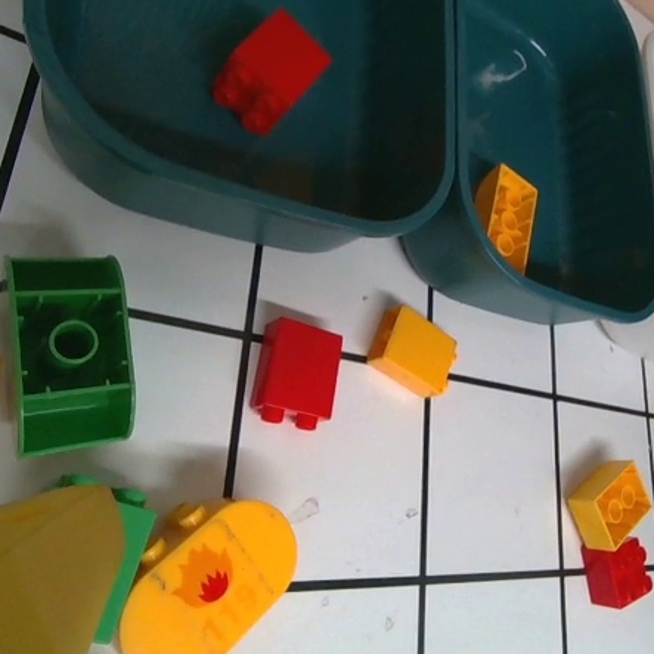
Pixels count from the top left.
[request] For the red lego located at (270,67) and the upturned green brick located at (70,352), which is closer to the gripper's fingertips?
[reply] the upturned green brick
[request] Looking at this image, is the upturned green brick located at (70,352) placed to the right or the left of the yellow lego located at (505,214)?
[reply] left
[request] If the gripper picked up the upturned green brick located at (70,352), would it bring it closer to the camera or farther from the camera to place it at the yellow lego located at (505,214)?
[reply] farther
[request] To get the yellow lego located at (505,214) onto the red lego located at (270,67), is the required image direction down or up?
[reply] up
